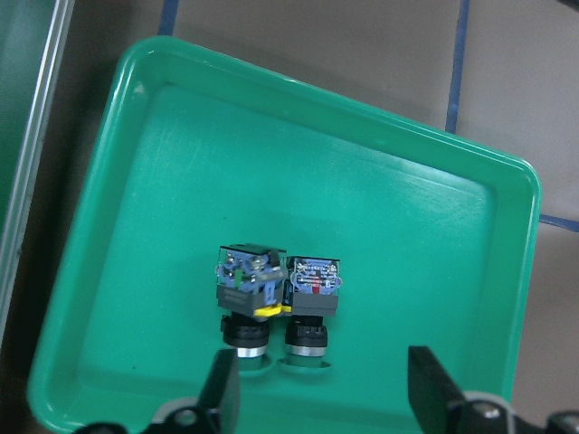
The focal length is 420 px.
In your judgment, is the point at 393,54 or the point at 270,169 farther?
the point at 393,54

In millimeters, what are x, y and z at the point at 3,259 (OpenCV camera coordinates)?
(-143, 22, 204)

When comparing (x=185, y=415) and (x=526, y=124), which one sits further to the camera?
(x=526, y=124)

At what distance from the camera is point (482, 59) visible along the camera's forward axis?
1.202ft

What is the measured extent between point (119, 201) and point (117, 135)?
1.74 inches

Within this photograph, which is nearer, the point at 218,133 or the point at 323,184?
the point at 218,133

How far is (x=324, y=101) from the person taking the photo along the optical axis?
0.991ft

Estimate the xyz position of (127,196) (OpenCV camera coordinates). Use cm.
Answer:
(-11.2, -1.2, 28.0)

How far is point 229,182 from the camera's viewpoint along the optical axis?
0.30 meters

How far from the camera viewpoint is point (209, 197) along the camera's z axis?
295 millimetres

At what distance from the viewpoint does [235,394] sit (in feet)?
0.44

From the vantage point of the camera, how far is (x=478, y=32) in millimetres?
367

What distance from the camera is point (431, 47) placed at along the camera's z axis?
1.157ft

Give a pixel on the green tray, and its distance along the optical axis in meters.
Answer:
[172,181], 0.289 meters

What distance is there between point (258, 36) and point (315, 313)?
0.677ft

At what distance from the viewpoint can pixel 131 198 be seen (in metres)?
0.28

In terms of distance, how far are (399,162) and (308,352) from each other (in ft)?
0.54

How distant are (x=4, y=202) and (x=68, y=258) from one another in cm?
5.6
